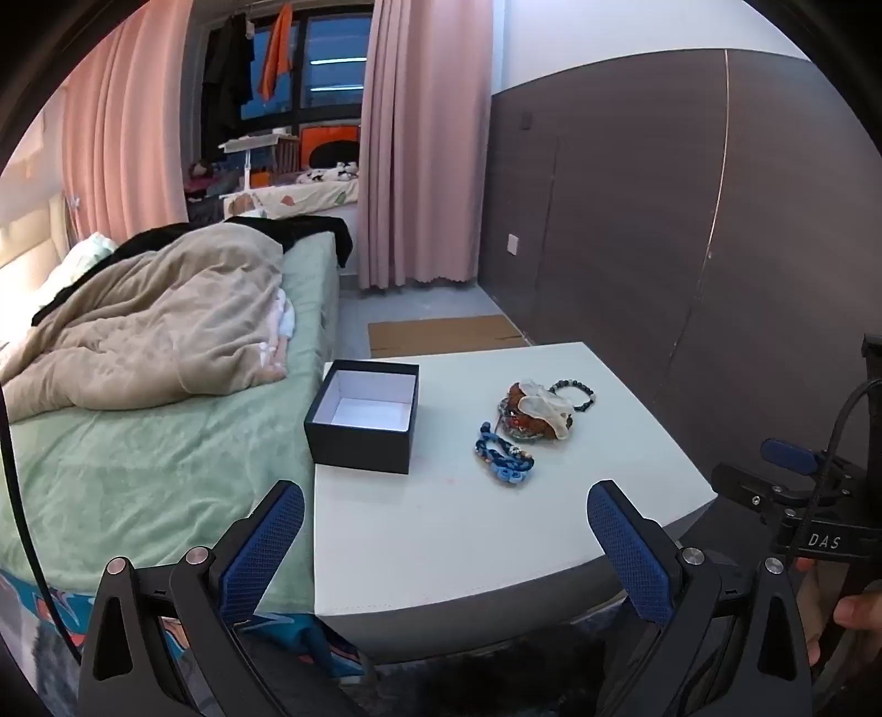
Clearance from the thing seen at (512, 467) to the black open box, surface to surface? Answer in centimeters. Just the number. 7.2
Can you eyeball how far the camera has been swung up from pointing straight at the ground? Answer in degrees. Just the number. 58
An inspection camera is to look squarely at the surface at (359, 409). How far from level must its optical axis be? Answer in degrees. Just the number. 87
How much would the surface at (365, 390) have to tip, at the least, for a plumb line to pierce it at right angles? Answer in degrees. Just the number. 88
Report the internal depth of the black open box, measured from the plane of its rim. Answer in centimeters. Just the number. 5.8
